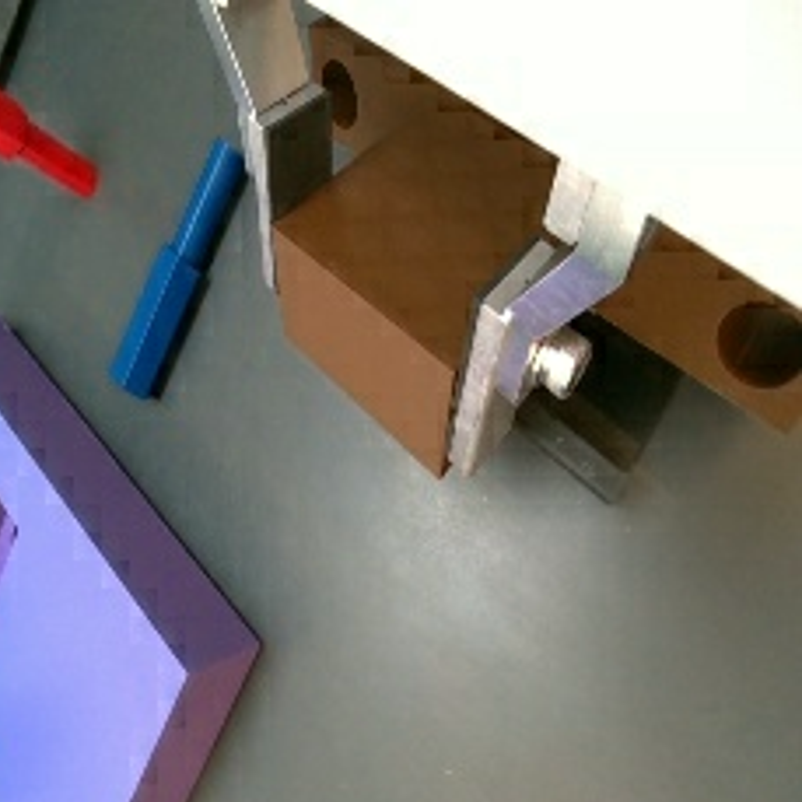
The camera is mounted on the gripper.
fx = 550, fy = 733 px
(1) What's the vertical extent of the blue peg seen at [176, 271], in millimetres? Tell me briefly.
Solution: It's 21 millimeters tall.
